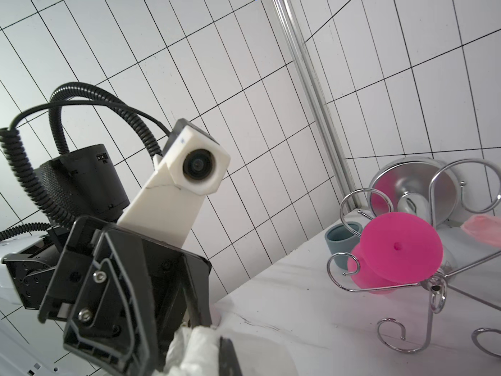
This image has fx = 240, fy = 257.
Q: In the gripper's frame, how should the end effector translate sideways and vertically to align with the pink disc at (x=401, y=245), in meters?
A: 0.209 meters right, 0.064 meters down
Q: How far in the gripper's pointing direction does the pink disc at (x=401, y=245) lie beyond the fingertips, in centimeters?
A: about 17.3 centimeters
